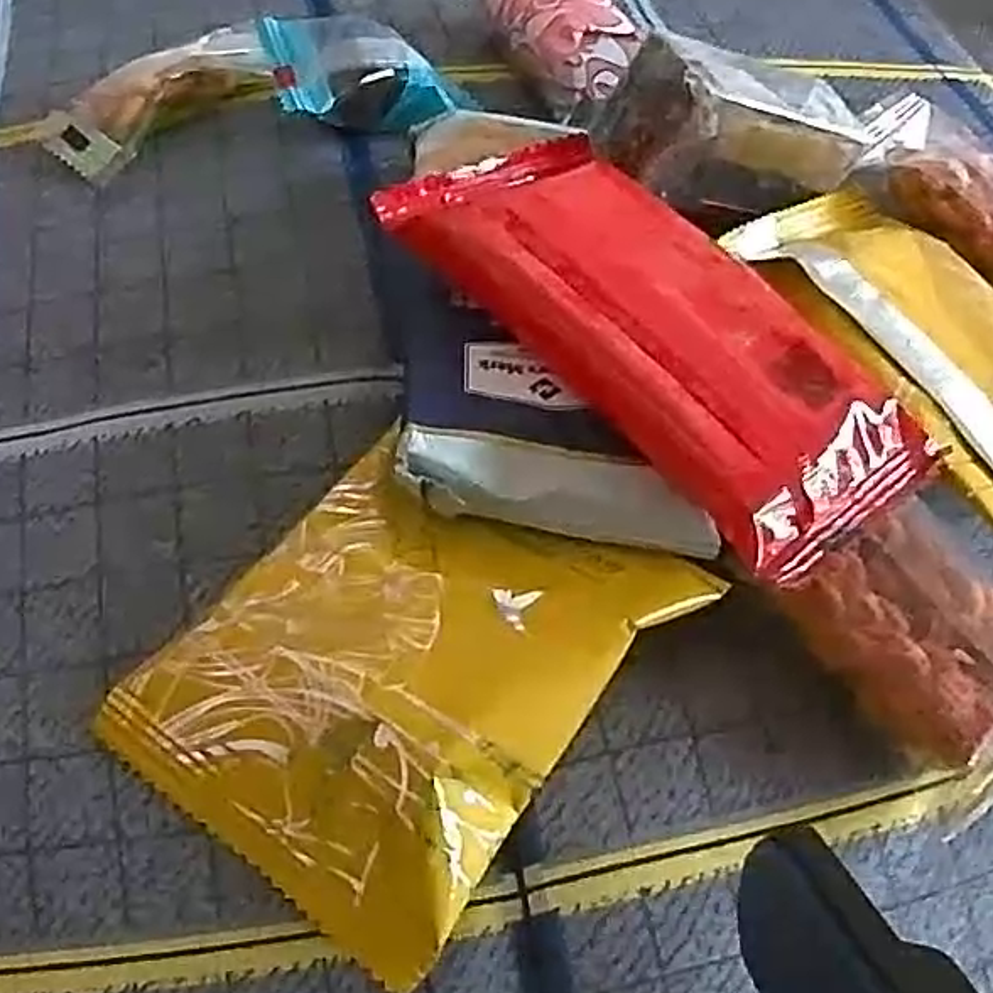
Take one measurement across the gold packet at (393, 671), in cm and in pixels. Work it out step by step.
Physical span: about 7.3 cm
Endpoints: (247, 860), (506, 527)
Span in pixels = sqrt((506 - 247)^2 + (860 - 527)^2) = 422 px
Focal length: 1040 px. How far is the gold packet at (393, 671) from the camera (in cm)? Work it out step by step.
Depth = focal length * physical span / span in pixels = 1040 * 7.3 / 422 = 18.0 cm
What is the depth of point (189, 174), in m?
0.252
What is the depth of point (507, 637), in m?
0.169
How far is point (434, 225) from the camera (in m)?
0.193
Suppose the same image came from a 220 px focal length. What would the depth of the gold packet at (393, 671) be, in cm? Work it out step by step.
Depth = focal length * physical span / span in pixels = 220 * 7.3 / 422 = 3.8 cm
